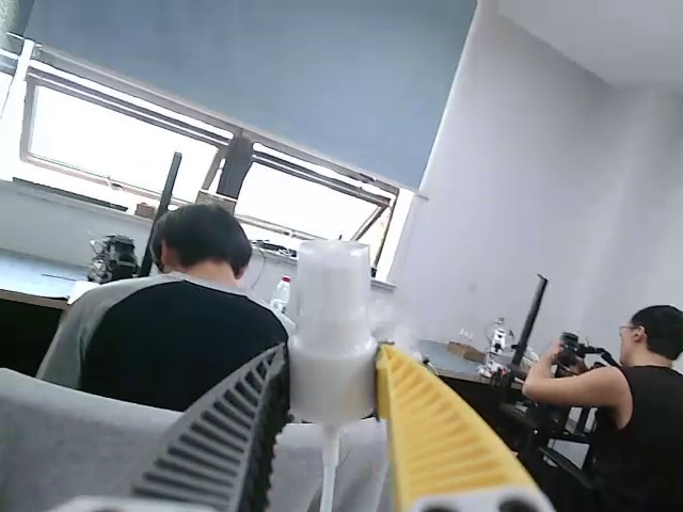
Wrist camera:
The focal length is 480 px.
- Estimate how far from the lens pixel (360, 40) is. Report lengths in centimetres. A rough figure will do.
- Approximately 252 centimetres
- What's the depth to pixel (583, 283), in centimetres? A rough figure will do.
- Approximately 336 centimetres
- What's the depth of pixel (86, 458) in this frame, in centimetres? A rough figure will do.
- Approximately 49 centimetres
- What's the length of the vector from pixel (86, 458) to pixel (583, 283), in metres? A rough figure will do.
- Approximately 3.46 metres
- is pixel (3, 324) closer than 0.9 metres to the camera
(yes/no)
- No
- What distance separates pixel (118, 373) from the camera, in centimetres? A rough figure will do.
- Approximately 71 centimetres
